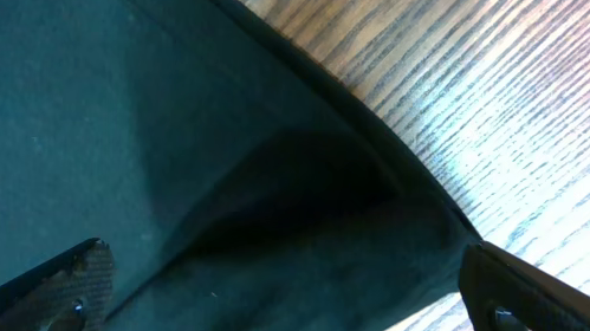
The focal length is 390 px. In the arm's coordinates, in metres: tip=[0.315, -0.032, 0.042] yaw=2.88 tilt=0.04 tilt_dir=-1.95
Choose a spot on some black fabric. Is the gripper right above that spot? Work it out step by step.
Black fabric: at (115, 98)
Going straight down, the gripper lands at: (286, 165)
Gap right in the picture ~ -0.059 m
Gap up in the picture ~ 0.024 m
Picture right, in the arm's axes = (cos(yaw), sin(yaw)) = (cos(2.88), sin(2.88)) = (-0.966, 0.259)
Picture up, in the arm's axes = (-sin(yaw), cos(yaw)) = (-0.259, -0.966)
Move = gap right * picture right + gap up * picture up = -0.059 * (-0.966, 0.259) + 0.024 * (-0.259, -0.966) = (0.051, -0.038) m
Goal = tip + move = (0.315, -0.032) + (0.051, -0.038) = (0.366, -0.070) m
Distance to move = sqrt(0.051**2 + (-0.038)**2) = 0.064 m
Lined up (within 0.02 m)? 0.064 >= 0.02, so no
